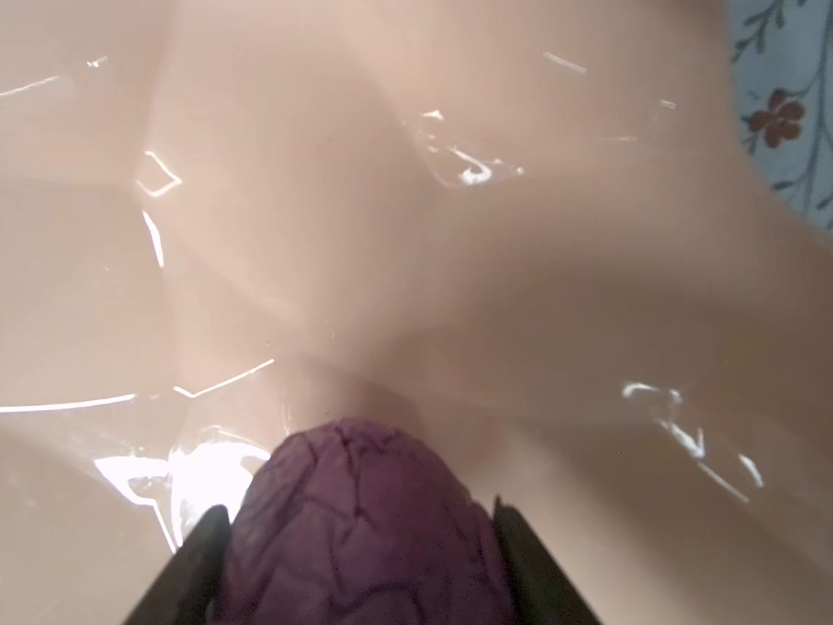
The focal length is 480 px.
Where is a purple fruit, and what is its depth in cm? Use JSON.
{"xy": [363, 602], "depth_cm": 7.1}
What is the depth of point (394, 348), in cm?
11.9
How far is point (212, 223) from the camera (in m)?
0.105
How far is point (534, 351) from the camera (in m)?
0.111
